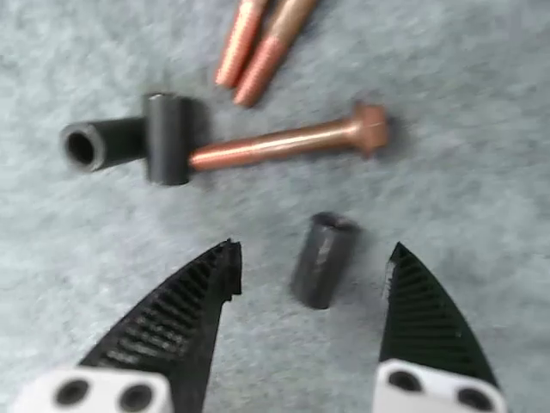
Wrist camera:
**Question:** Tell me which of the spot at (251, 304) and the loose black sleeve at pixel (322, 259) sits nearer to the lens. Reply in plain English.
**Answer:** Between the spot at (251, 304) and the loose black sleeve at pixel (322, 259), the one closer to the camera is the loose black sleeve at pixel (322, 259).

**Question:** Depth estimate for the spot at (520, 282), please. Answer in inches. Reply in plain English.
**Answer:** The camera is separated from the spot at (520, 282) by 5.3 in.

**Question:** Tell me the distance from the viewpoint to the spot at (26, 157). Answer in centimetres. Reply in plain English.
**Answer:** Measured from the camera, the spot at (26, 157) is 16.9 cm away.

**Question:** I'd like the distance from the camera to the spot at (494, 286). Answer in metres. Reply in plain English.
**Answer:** Looking through the camera, the spot at (494, 286) is about 0.138 m away.

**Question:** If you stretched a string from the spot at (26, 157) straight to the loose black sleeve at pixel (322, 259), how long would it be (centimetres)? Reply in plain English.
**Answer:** The Euclidean distance from the spot at (26, 157) to the loose black sleeve at pixel (322, 259) measures 13.3 cm.

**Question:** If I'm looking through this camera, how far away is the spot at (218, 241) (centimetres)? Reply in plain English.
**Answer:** The spot at (218, 241) sits 16.1 cm from the camera.

